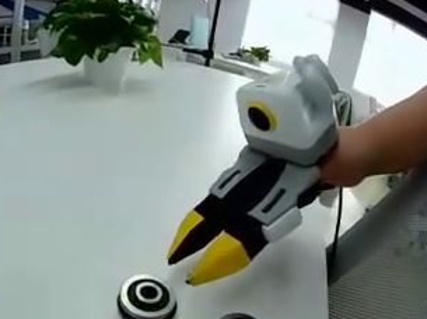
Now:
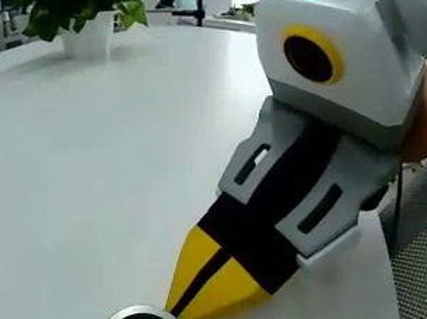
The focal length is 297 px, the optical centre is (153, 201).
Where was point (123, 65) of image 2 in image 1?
[135, 97]
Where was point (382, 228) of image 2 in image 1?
[327, 256]
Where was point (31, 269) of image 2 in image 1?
[68, 245]
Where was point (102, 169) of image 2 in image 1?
[120, 186]
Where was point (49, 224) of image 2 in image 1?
[81, 218]
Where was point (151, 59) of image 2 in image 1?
[161, 97]
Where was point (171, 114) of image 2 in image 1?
[174, 150]
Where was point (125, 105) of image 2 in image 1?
[137, 137]
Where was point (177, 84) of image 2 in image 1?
[180, 124]
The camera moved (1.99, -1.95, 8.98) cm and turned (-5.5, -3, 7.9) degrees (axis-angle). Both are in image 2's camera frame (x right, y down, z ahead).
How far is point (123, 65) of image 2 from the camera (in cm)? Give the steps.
Match in image 1: (135, 97)
Lens distortion: too large to triangulate
Depth by eye: about 62.0 cm
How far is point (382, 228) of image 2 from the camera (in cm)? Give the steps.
Match in image 1: (327, 256)
Lens distortion: too large to triangulate
Depth by eye: about 21.5 cm
